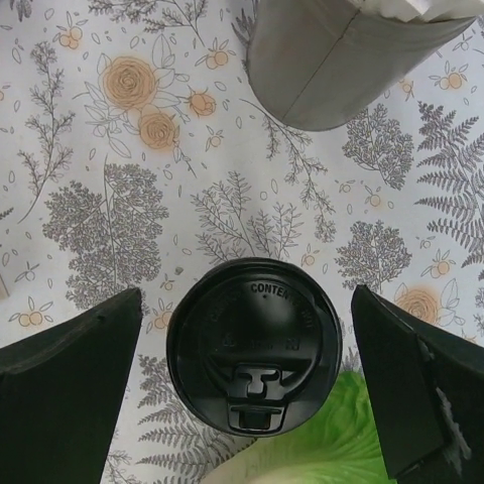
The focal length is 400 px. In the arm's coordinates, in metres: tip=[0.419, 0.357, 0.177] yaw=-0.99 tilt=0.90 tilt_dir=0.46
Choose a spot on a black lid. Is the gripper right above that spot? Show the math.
Black lid: at (255, 337)
Going straight down, the gripper lands at: (235, 287)
Offset right in the image ≈ 0.009 m
Offset up in the image ≈ -0.024 m
Image right, in the arm's axes = (cos(yaw), sin(yaw)) = (cos(-0.99), sin(-0.99)) = (0.549, -0.836)
Image up, in the arm's axes = (-sin(yaw), cos(yaw)) = (0.836, 0.549)
Move = offset right × image right + offset up × image up = 0.009 × (0.549, -0.836) + (-0.024) × (0.836, 0.549) = (-0.015, -0.021) m
New position = tip + move = (0.419, 0.357) + (-0.015, -0.021) = (0.404, 0.336) m
Length of the move = √((-0.015)² + (-0.021)²) = 0.026 m
Lined up (within 0.02 m)? 0.026 ≥ 0.02, so no
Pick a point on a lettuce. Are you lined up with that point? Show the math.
Lettuce: at (334, 449)
Going straight down, the gripper lands at: (235, 287)
Offset right in the image ≈ 0.069 m
Offset up in the image ≈ -0.109 m
Image right, in the arm's axes = (cos(yaw), sin(yaw)) = (cos(-0.99), sin(-0.99)) = (0.549, -0.836)
Image up, in the arm's axes = (-sin(yaw), cos(yaw)) = (0.836, 0.549)
Move = offset right × image right + offset up × image up = 0.069 × (0.549, -0.836) + (-0.109) × (0.836, 0.549) = (-0.053, -0.118) m
New position = tip + move = (0.419, 0.357) + (-0.053, -0.118) = (0.366, 0.239) m
Length of the move = √((-0.053)² + (-0.118)²) = 0.129 m
Lined up (within 0.02 m)? 0.129 ≥ 0.02, so no
